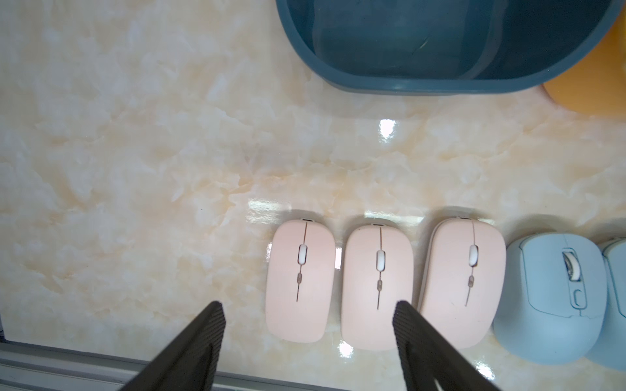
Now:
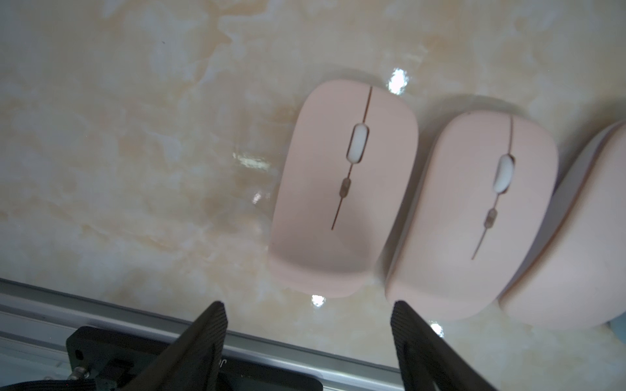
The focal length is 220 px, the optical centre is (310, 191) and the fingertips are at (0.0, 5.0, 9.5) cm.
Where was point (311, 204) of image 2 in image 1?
[284, 288]
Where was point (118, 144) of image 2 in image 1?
[176, 262]
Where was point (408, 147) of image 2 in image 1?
[329, 251]
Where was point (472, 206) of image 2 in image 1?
[368, 280]
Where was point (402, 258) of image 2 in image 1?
[341, 313]
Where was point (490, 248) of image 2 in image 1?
[385, 301]
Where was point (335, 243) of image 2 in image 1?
[300, 309]
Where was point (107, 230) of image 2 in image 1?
[168, 313]
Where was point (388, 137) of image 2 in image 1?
[318, 248]
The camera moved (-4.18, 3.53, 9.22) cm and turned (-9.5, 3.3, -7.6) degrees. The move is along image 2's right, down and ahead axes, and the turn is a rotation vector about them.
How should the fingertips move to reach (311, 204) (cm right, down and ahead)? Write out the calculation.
Same point in image 1: (284, 288)
Lens distortion: small
Without the rotation = (284, 288) rotated by (9.5, -3.3, 7.6) degrees = (263, 243)
Parallax in x = 263 - 311 = -48 px
Pixels from centre = 263 - 310 = -47 px
Depth = (focal length * move right - pixels from centre * move ahead) / parallax = (220 * (-4.18) - (-47) * 9.22) / (-48) = (-919.6 - (-433.34)) / (-48) = -486.26 / (-48) = 10.1 cm
Right of the camera = (x - centre x) * depth / focal length = (311 - 310) * 10.1 / 220 = 0.0 cm
Down from the camera = (y - centre y) * depth / focal length = (204 - 191) * 10.1 / 220 = 0.6 cm
From the fingertips = (right, down, depth) - fingertips = (0.0, 0.6, 10.1) - (0.0, 5.0, 9.5) = (0.0, -4.4, 0.6) cm
Would the fingertips close on that exact spot? no
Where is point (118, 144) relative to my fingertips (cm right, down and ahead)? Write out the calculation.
Same point in image 1: (176, 262)
Lens distortion: small, but non-square pixels can throw off triangulation
Estimated depth: about 12.3 cm
Right of the camera = (x - centre x) * depth / focal length = (118 - 310) * 12.3 / 220 = -10.7 cm
Down from the camera = (y - centre y) * depth / focal length = (144 - 191) * 12.3 / 220 = -2.6 cm
From the fingertips = (right, down, depth) - fingertips = (-10.7, -2.6, 12.3) - (0.0, 5.0, 9.5) = (-10.7, -7.6, 2.8) cm
Would the fingertips close on that exact spot? no
